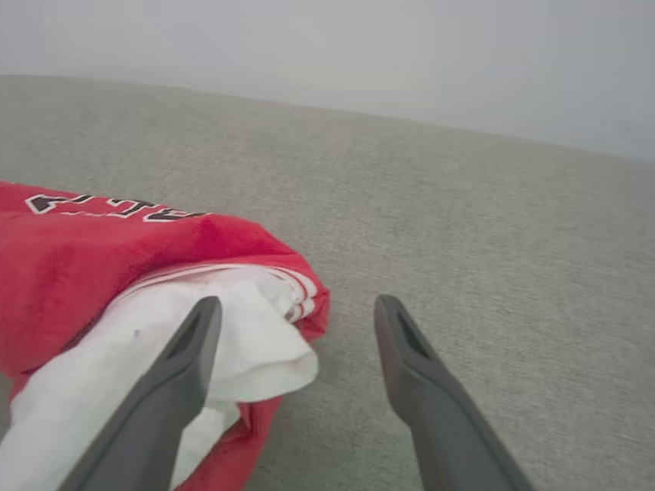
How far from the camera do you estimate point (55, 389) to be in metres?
0.105

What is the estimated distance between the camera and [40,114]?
0.370m

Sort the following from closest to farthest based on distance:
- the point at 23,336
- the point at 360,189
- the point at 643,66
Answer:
the point at 23,336, the point at 360,189, the point at 643,66

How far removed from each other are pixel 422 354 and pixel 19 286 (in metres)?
0.142

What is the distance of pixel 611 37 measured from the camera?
0.422 meters

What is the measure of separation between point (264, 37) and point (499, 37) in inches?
11.11

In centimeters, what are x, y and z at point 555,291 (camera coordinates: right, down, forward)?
(13.3, 2.7, 23.7)

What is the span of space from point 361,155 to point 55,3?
1.807 feet

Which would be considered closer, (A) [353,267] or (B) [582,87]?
(A) [353,267]

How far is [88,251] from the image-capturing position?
138mm

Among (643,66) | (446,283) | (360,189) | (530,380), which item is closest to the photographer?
(530,380)

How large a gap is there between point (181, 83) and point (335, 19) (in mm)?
258

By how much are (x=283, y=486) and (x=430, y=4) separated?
0.479 meters

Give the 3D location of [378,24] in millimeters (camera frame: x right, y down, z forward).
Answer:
(60, -264, 457)

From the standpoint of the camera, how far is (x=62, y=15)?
52.5 cm

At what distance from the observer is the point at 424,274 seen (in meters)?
0.238

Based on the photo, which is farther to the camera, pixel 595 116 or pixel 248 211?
pixel 595 116

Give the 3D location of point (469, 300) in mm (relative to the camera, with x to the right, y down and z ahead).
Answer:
(80, 32, 228)

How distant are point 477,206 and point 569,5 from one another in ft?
0.960

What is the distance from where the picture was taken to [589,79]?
1.499 ft

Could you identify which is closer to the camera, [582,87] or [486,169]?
[486,169]

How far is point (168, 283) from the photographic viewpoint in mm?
137

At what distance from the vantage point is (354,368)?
0.198 meters
